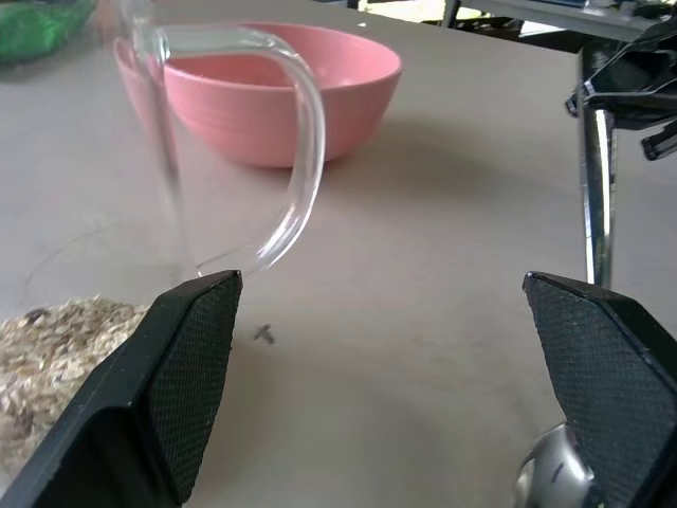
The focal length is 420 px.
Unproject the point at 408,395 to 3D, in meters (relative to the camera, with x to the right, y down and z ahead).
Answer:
(0.021, 0.042, 0.124)

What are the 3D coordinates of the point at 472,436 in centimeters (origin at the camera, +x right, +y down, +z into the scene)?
(3.7, 5.1, 11.5)

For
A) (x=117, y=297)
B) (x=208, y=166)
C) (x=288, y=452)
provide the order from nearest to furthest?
(x=288, y=452), (x=117, y=297), (x=208, y=166)

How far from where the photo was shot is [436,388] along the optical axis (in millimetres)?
126

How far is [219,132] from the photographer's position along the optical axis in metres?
0.194

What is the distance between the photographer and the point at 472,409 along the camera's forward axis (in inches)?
4.79

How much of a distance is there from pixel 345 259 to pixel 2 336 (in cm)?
11.6

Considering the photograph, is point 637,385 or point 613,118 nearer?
point 637,385

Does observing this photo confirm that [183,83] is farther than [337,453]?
Yes

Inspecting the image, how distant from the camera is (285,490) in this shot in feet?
0.329

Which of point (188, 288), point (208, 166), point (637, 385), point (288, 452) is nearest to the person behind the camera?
point (637, 385)

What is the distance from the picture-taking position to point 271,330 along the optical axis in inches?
5.49

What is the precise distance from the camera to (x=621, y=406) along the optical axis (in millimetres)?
65

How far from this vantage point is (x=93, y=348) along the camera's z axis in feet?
0.386

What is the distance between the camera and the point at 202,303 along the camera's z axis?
0.076 m

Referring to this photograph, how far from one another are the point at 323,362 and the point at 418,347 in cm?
3.3

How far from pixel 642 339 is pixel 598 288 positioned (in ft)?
0.069

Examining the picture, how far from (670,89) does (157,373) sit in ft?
0.474

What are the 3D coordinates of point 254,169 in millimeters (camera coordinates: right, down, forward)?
(-45, -45, 221)

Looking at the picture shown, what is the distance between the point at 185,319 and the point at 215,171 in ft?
0.528

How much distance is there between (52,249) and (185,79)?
0.295ft

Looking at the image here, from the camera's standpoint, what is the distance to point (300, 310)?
14.8cm

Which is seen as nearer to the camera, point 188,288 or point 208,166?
point 188,288
